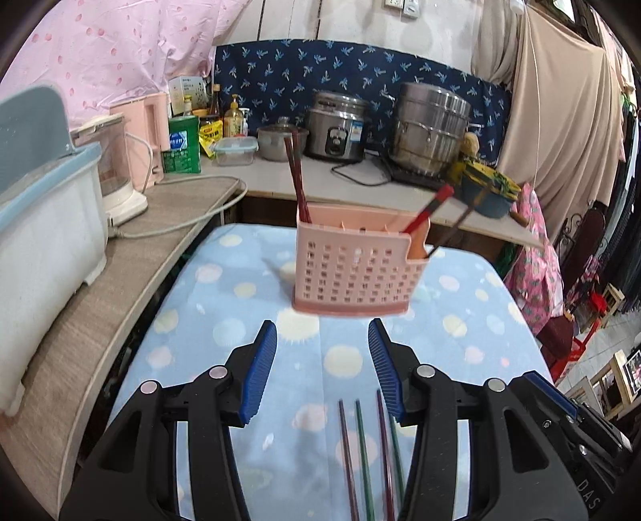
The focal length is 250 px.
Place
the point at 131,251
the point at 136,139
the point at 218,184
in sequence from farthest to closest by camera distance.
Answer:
the point at 218,184, the point at 136,139, the point at 131,251

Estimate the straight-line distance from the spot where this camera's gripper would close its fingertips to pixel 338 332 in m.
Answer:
0.218

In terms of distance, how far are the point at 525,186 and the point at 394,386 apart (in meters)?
1.344

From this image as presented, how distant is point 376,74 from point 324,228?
0.986 m

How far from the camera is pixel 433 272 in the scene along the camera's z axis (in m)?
0.470

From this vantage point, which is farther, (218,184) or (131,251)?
(218,184)

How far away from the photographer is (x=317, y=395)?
258mm

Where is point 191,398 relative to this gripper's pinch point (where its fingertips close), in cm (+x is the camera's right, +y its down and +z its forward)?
(-4.1, 0.9, -7.0)

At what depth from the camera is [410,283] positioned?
0.344m

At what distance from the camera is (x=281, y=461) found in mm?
190

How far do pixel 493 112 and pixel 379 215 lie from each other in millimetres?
1080

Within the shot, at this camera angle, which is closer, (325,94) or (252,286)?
(252,286)

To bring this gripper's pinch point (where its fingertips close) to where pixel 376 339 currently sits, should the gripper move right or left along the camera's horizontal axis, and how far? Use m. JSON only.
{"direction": "right", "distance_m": 0.026}

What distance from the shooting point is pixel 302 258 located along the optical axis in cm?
30.5

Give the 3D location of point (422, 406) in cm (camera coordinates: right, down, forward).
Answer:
(3.1, 4.5, 6.2)

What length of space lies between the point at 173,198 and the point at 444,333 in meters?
0.599

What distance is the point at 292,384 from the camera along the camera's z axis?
267mm

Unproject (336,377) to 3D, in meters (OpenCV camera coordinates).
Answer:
(0.019, 0.145, 0.281)

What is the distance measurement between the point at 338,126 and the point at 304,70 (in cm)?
40.3

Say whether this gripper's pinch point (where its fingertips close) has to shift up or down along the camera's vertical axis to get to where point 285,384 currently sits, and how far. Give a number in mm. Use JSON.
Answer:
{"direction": "down", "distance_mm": 114}

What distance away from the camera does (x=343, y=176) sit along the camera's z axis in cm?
75.8

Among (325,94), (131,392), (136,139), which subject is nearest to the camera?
(131,392)

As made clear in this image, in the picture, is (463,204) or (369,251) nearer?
(369,251)

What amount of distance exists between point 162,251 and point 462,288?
21.74 inches

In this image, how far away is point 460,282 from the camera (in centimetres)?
45.3

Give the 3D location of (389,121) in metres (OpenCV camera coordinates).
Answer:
(0.319, -0.647, 0.991)

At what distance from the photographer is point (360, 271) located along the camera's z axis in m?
0.313
